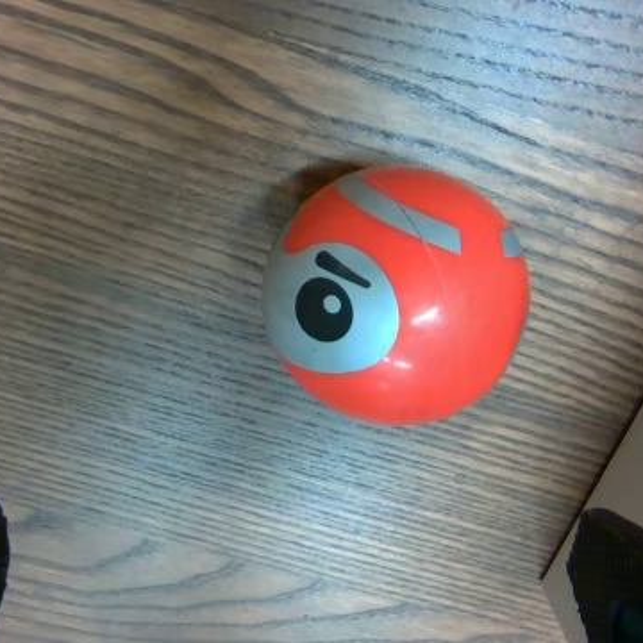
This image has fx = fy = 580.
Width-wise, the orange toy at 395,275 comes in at 53 mm.
